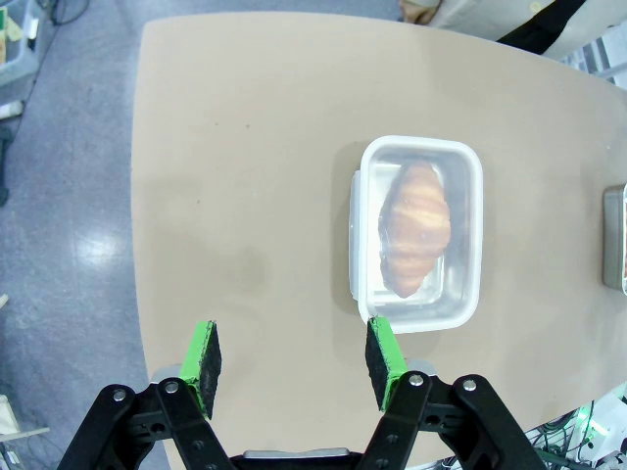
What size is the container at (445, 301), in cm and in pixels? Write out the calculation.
Real size ≈ 20.9 cm
Edges: (415, 137), (415, 331)
Size in the image = 331 - 137 = 194 px
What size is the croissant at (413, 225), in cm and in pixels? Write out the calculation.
Real size ≈ 13.6 cm
Edges: (411, 165), (417, 289)
Size in the image = √((417 - 411)² + (289 - 165)²) = 124 px
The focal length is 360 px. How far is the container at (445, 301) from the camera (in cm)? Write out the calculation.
Depth = focal length × real size / size in the image = 360 × 20.9 / 194 = 38.8 cm
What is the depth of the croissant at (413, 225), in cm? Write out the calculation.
Depth = focal length × real size / size in the image = 360 × 13.6 / 124 = 39.5 cm
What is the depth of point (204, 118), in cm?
35.3
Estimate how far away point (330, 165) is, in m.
0.375
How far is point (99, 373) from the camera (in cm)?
118.0
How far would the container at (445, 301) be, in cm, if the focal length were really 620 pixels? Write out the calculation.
Depth = focal length × real size / size in the image = 620 × 20.9 / 194 = 66.8 cm
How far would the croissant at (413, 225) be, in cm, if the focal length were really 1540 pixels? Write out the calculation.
Depth = focal length × real size / size in the image = 1540 × 13.6 / 124 = 168.9 cm
